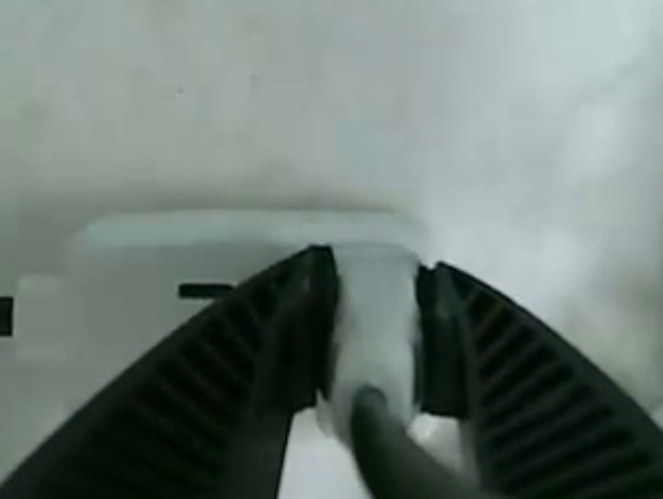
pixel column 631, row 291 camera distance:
15 centimetres
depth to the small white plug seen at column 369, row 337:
12 centimetres
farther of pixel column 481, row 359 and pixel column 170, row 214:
pixel column 170, row 214
